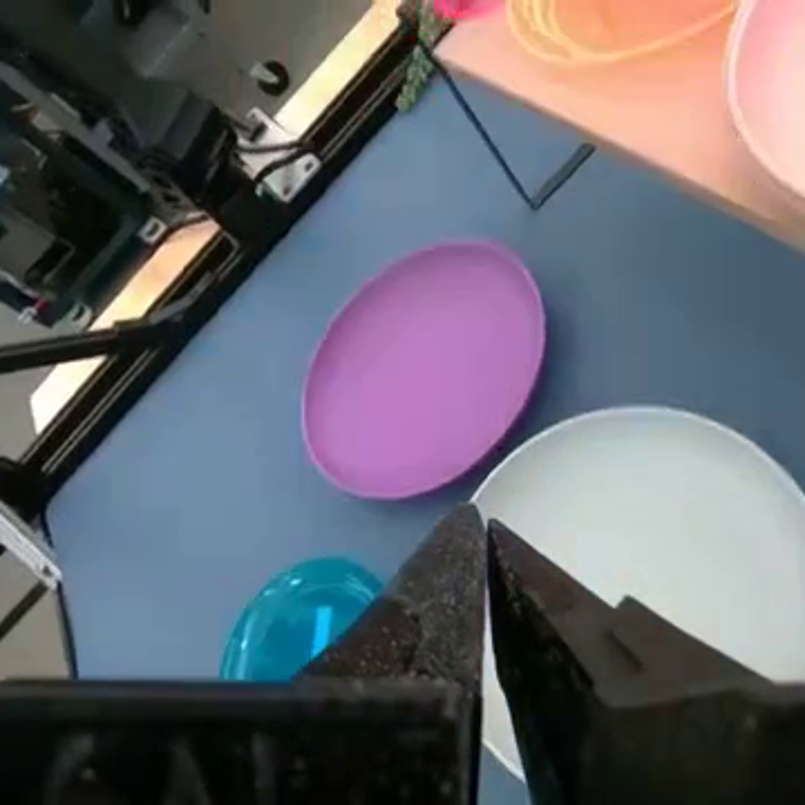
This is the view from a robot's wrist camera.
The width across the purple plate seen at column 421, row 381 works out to 19.4 cm.
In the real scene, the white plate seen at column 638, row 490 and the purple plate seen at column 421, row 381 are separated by 17.7 cm, point to point.
